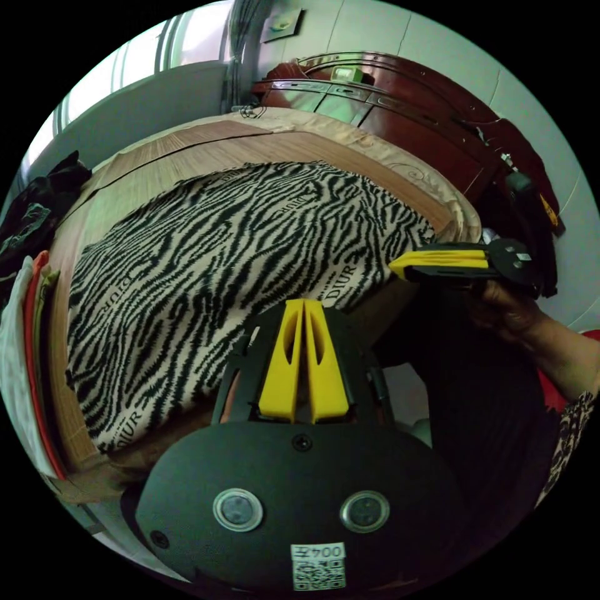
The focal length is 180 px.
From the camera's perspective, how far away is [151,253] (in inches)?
7.32

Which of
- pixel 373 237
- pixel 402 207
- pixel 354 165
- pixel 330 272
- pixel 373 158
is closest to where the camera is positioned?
pixel 330 272

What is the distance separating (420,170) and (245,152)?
2.431 feet

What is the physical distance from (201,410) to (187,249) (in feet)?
0.63

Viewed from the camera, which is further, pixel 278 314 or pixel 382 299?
pixel 382 299

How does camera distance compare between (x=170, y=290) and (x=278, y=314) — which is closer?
(x=278, y=314)

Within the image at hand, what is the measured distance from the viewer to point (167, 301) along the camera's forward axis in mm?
157

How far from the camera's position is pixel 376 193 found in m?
0.33

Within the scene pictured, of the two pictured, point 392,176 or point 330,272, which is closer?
point 330,272

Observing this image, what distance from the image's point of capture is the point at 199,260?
7.46 inches

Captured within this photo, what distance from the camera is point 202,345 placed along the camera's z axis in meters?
0.15

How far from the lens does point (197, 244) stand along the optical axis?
20.3 centimetres

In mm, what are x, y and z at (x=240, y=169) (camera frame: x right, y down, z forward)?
(-135, -303, 311)

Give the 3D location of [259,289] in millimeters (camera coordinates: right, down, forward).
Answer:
(-46, -18, 187)

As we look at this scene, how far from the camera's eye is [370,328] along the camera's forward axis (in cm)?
26.2

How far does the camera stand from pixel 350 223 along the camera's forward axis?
257mm

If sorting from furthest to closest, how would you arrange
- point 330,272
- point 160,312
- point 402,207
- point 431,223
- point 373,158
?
point 373,158 → point 431,223 → point 402,207 → point 330,272 → point 160,312

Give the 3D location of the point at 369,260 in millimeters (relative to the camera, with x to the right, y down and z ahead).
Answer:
(91, -61, 224)

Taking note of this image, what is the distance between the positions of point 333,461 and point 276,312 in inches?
3.31

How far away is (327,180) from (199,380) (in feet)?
1.37

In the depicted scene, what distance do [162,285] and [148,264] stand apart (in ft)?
0.17

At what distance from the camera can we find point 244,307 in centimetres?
17.6

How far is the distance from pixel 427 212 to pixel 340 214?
36.5 cm
